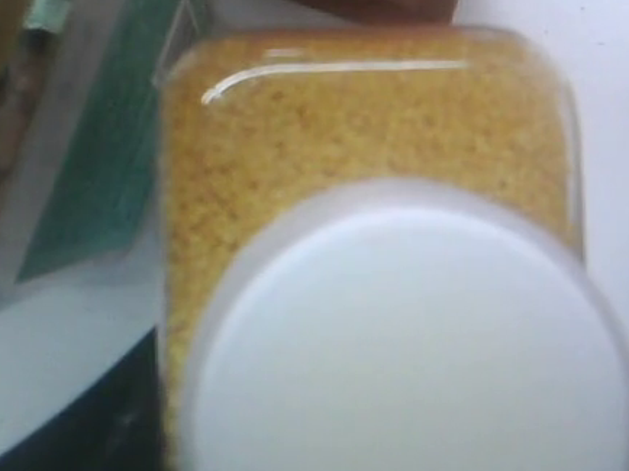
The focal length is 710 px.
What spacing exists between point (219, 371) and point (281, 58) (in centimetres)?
3.7

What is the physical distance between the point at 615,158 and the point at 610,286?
41mm

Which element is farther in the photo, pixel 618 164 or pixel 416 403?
pixel 618 164

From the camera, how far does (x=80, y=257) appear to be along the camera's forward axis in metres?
0.15

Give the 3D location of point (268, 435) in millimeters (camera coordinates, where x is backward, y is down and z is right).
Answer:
(-69, 18, -4)

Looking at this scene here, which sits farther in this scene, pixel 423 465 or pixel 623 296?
pixel 623 296

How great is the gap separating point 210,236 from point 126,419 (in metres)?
0.03

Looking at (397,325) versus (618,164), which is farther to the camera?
(618,164)

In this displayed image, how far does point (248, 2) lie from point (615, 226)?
13.6 cm

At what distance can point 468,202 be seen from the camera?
71 mm

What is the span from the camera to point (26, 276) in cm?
11.7

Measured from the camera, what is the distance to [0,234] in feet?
0.32

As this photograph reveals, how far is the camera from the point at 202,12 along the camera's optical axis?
19.9cm

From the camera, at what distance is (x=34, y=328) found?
0.21 meters

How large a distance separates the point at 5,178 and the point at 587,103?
18.7 cm

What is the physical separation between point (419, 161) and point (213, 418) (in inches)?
1.46

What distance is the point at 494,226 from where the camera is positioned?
0.07 metres

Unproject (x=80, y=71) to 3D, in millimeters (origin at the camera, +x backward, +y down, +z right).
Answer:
(-103, -23, -33)

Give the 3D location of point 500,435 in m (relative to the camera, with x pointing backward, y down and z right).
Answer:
(-0.069, 0.019, 0.018)

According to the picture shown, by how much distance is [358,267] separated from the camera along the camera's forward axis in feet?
0.23

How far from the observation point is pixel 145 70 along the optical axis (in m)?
0.14
